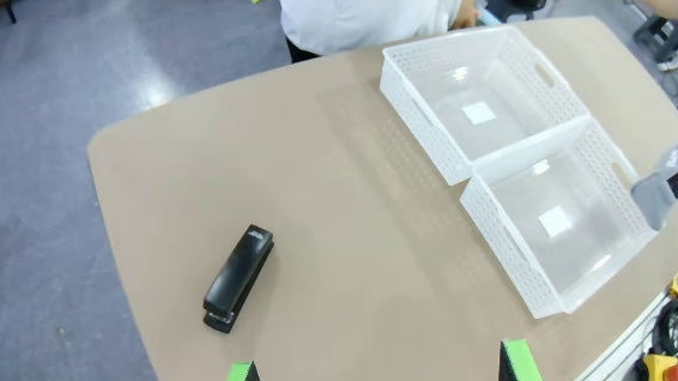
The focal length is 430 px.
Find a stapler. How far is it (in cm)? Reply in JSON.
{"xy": [240, 279], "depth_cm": 43.4}
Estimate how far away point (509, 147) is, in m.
0.534
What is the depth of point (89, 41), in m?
1.778
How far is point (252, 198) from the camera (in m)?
0.530
